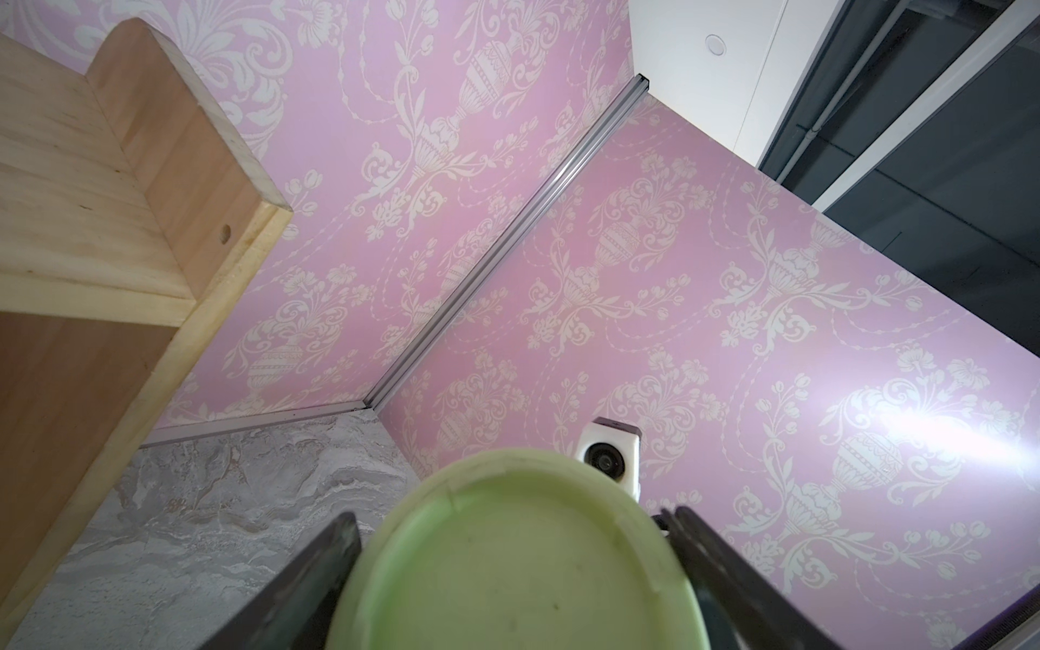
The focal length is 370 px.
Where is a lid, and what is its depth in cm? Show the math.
Location: (518, 553)
Endpoints: (364, 549), (670, 549)
Apparent span = 670 - 364 = 306 px
True span ≈ 6.7 cm
Depth = focal length · true span / apparent span = 370 · 6.7 / 306 = 8.1 cm
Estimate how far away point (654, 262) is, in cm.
76.2
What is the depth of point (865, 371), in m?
0.624
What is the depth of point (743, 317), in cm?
69.6
